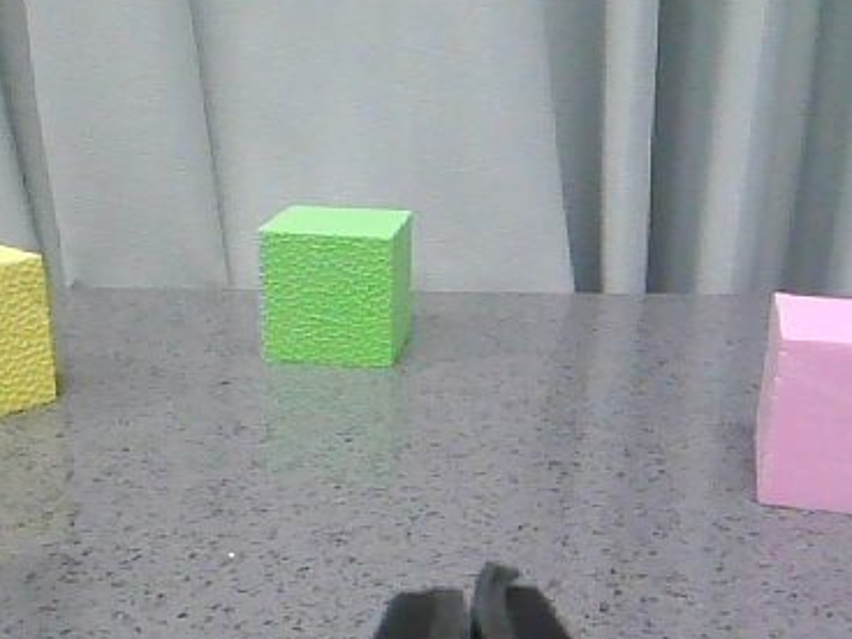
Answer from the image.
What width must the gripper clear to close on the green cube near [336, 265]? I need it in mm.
66 millimetres.
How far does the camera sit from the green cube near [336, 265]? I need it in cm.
49.7 centimetres.
